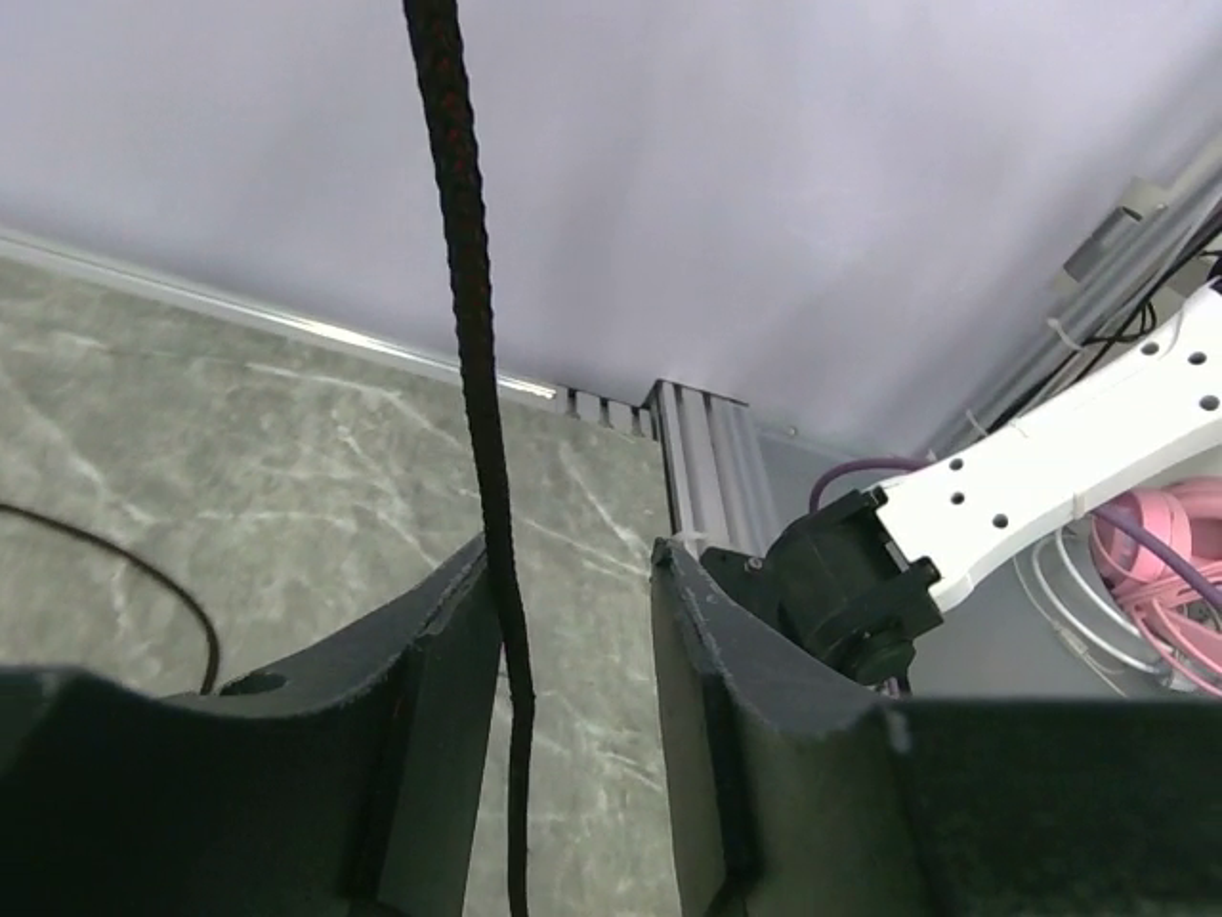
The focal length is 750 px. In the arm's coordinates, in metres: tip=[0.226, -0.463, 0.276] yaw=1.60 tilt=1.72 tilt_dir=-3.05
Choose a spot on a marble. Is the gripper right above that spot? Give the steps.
Marble: at (294, 478)
Going straight down, the gripper lands: below the picture
Offset right in the picture ~ -0.109 m
Offset up in the picture ~ 0.233 m
Picture right, in the arm's axes = (cos(yaw), sin(yaw)) = (cos(1.60), sin(1.60)) = (-0.029, 1.000)
Picture up, in the arm's axes = (-sin(yaw), cos(yaw)) = (-1.000, -0.029)
Move = offset right * picture right + offset up * picture up = -0.109 * (-0.029, 1.000) + 0.233 * (-1.000, -0.029) = (-0.230, -0.116) m
New position = tip + move = (0.226, -0.463) + (-0.230, -0.116) = (-0.004, -0.579) m
Length of the move = sqrt((-0.230)**2 + (-0.116)**2) = 0.258 m
Lined up (within 0.02 m)? 0.258 >= 0.02, so no
